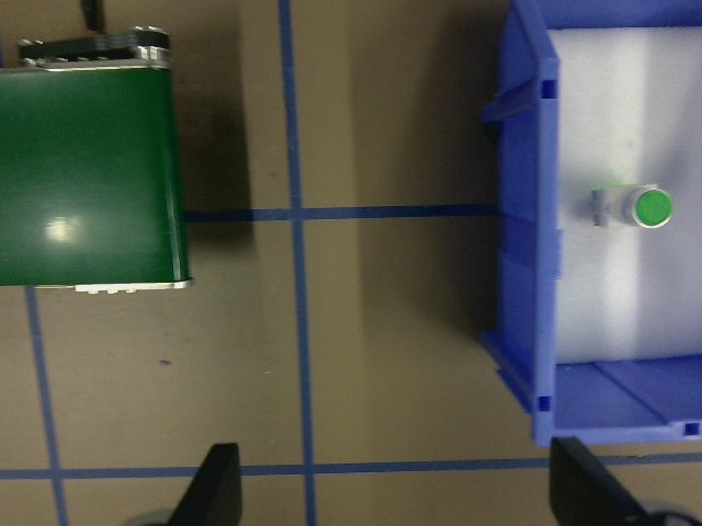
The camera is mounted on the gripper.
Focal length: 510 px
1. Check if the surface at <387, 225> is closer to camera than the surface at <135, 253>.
no
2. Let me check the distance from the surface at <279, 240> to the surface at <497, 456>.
28.3 cm
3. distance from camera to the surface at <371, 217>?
43.2 cm
